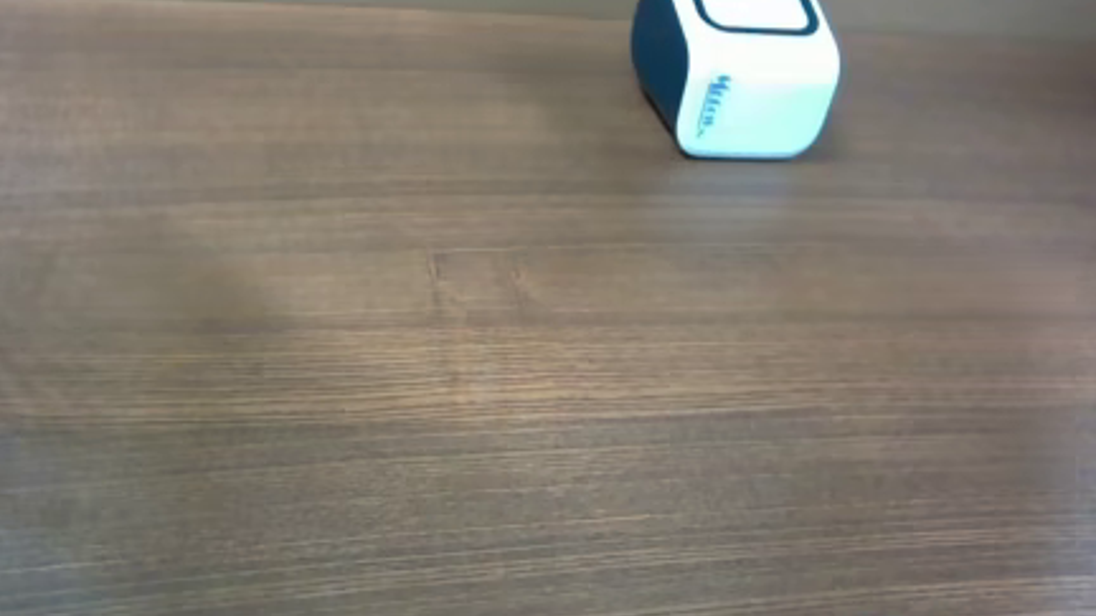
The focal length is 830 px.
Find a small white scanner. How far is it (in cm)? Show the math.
Pixel: (734, 49)
Opposite edges: (632, 41), (833, 41)
Apparent span = 833 − 632 = 201 px
Actual span ≈ 11.4 cm
Depth = focal length × actual span / apparent span = 830 × 11.4 / 201 = 47.1 cm
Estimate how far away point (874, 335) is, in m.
0.367
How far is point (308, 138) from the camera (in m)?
0.439
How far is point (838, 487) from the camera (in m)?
0.301
